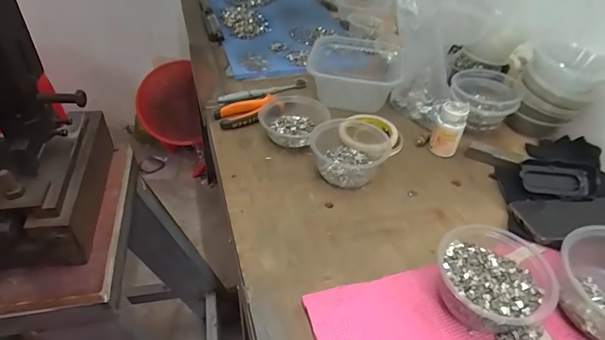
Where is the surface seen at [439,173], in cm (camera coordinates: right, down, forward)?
(21.4, 0.6, 62.2)

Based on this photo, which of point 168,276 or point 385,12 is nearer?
point 168,276

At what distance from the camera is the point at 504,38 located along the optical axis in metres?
0.76

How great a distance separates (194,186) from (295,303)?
3.869ft

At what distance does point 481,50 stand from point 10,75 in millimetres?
745

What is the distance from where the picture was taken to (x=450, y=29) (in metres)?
0.69

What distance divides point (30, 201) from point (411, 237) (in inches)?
18.16

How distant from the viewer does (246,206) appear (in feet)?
1.79

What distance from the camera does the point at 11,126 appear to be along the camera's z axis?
458 millimetres

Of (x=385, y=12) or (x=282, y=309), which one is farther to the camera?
(x=385, y=12)

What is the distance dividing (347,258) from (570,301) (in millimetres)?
243

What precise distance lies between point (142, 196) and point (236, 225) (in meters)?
0.30

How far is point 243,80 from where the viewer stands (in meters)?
0.80

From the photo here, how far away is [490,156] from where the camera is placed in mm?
635

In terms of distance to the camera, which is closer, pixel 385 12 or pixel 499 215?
pixel 499 215

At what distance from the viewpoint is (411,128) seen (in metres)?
0.69

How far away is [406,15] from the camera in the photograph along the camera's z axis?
2.266 ft

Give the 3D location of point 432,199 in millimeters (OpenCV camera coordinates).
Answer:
(189, 43, 580)

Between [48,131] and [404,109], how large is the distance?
573mm

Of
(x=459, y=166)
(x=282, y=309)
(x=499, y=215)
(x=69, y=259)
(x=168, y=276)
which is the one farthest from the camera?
(x=168, y=276)

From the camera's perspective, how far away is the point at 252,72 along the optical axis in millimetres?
807

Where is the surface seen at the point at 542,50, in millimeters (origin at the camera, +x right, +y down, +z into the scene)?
(399, -199, 664)

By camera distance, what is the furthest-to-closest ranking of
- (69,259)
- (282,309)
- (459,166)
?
(459,166), (69,259), (282,309)
